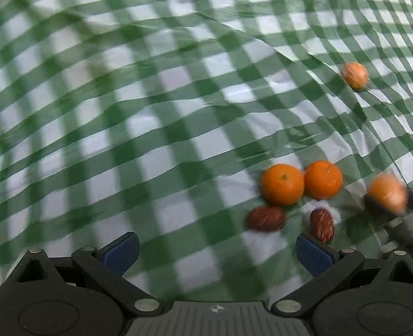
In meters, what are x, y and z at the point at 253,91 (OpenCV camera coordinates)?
(0.057, -0.094, 0.281)

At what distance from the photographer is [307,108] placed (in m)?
0.261

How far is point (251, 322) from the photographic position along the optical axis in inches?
2.02

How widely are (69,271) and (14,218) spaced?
0.215 metres

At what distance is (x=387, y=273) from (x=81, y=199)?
0.815 ft

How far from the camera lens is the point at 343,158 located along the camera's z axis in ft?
0.716

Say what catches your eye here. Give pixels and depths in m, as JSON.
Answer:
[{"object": "wrinkled checked cloth", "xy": [129, 122], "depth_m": 0.266}]

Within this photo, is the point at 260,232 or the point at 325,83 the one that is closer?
the point at 260,232

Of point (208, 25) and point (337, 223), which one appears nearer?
point (337, 223)

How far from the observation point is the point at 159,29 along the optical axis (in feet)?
0.896

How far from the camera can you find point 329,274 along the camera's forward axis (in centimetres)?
7.1

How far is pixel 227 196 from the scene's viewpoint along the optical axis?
21.4cm

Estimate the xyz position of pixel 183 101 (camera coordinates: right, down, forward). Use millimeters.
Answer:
(-27, -77, 273)

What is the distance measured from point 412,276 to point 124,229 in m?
0.209

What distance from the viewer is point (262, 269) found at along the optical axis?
6.89 inches

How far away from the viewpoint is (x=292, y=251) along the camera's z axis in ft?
0.592

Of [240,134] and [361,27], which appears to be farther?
[361,27]
